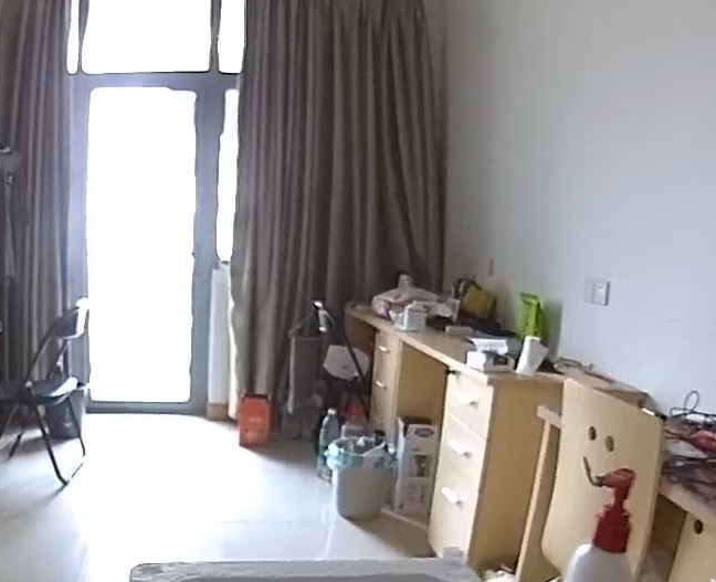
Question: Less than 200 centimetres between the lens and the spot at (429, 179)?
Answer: Nope.

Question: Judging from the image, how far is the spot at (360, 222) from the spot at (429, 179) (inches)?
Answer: 19.3 inches.

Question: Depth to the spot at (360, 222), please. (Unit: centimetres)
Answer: 396.2 centimetres.

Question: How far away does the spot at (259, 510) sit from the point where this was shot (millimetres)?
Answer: 2604 millimetres.

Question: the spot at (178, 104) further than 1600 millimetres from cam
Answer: Yep.

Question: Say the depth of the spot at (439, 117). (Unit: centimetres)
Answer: 401.7 centimetres.

